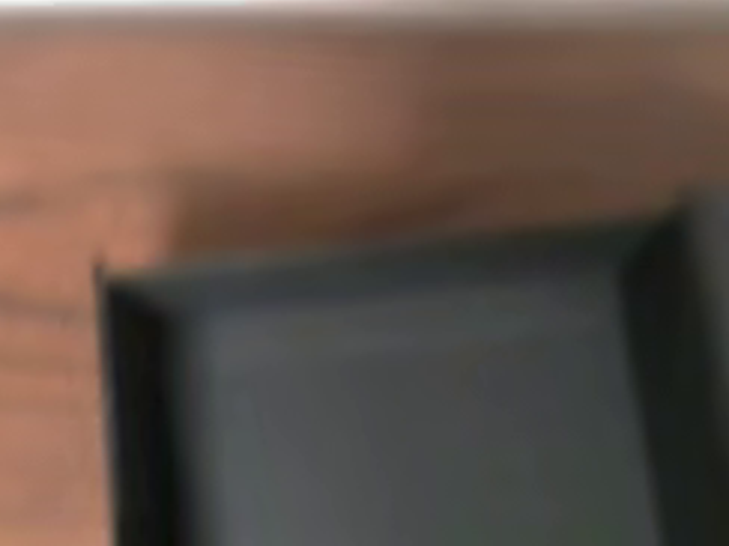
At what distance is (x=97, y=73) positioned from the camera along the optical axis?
1.341ft

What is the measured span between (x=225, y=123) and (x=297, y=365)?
106mm

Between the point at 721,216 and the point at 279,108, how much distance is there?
17.5cm

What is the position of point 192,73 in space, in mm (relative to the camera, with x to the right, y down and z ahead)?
(-73, -83, 408)

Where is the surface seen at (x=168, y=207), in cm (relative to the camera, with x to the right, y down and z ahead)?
(-8.0, -2.6, 39.1)

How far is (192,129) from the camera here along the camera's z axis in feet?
1.314

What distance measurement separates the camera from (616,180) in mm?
392

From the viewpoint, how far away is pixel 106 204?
0.392m

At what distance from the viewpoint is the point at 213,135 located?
39.9 cm

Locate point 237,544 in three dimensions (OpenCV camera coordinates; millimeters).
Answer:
(-48, 102, 354)

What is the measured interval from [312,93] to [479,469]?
16.5cm

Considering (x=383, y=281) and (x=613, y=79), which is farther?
(x=613, y=79)

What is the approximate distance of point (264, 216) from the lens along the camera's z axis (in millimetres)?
390

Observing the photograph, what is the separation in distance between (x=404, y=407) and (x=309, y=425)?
0.037 meters

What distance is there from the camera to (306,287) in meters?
0.363

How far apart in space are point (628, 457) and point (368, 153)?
6.02 inches

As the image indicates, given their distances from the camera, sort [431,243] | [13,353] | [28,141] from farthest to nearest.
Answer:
[28,141] → [13,353] → [431,243]

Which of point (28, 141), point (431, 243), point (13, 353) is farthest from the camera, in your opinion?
point (28, 141)

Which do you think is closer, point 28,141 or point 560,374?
point 560,374

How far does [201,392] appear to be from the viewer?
0.369m

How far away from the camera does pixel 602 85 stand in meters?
0.402

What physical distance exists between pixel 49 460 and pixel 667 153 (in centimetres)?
26.8
